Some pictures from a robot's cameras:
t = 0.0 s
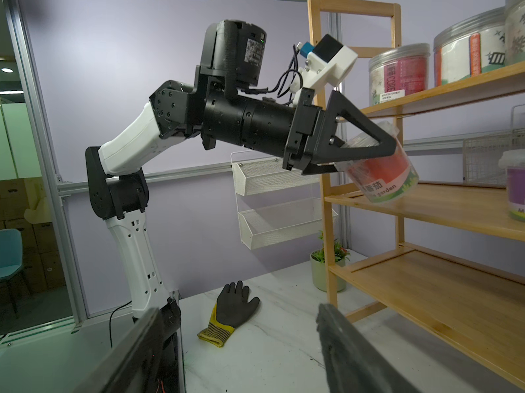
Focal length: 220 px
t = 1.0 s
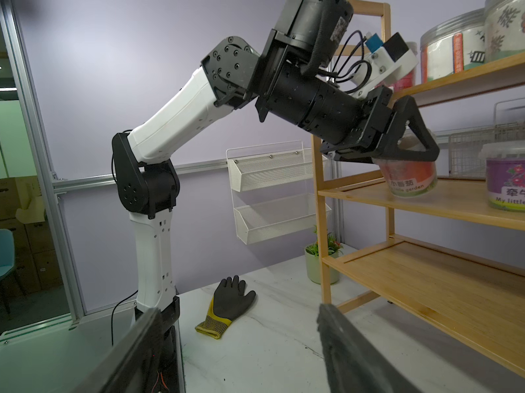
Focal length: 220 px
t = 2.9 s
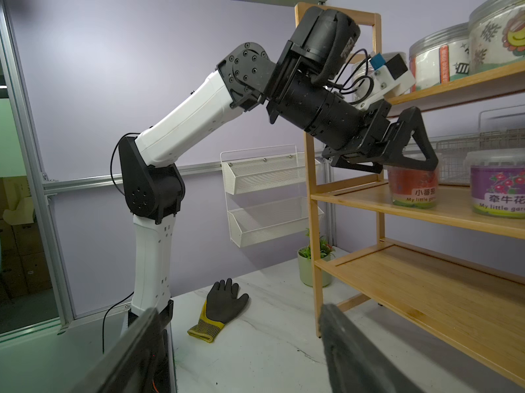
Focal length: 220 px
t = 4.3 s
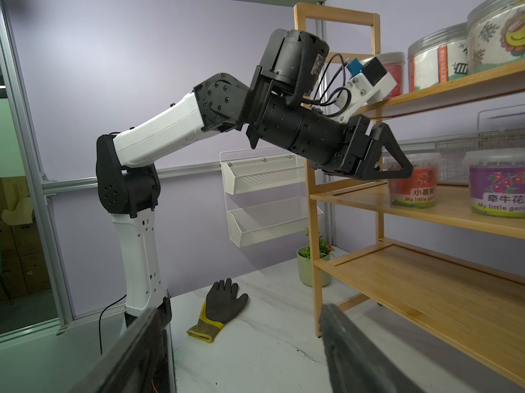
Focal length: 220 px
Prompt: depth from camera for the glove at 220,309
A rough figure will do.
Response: About 63 cm.

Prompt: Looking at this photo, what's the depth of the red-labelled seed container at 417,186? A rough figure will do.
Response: About 34 cm.

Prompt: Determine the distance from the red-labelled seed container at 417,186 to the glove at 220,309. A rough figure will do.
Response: About 55 cm.

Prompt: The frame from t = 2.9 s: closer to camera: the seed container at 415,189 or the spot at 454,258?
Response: The seed container at 415,189.

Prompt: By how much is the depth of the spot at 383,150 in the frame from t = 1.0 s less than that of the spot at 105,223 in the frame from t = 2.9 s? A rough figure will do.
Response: 40 cm.

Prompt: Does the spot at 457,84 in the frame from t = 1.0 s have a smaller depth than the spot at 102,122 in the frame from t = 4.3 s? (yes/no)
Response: Yes.

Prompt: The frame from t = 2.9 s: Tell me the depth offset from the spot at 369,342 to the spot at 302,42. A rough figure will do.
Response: About 19 cm.

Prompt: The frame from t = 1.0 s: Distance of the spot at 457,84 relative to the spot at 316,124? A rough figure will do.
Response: About 18 cm.

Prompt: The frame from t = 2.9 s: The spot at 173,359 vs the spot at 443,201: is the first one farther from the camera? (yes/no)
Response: Yes.

